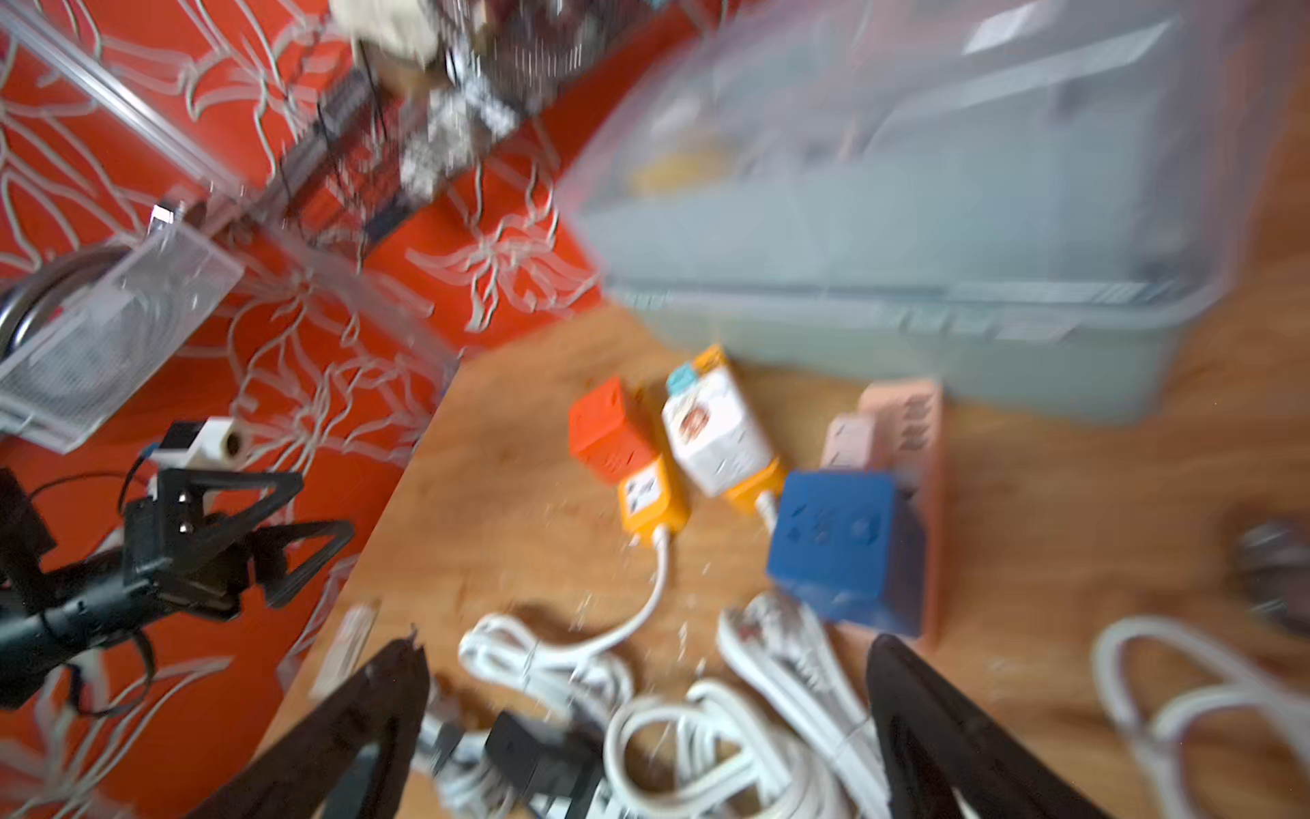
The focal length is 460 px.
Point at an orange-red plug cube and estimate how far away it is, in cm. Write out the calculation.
Position in the image: (611, 441)
Edge pixels: (583, 396), (634, 472)
Size in pixels = √((634 - 583)² + (472 - 396)²) = 92 px
Actual size ≈ 8.4 cm
Distance = focal length × actual size / size in pixels = 460 × 8.4 / 92 = 42.0 cm
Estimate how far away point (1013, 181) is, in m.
0.186
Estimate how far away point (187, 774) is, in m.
0.603
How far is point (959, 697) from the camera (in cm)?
7.5
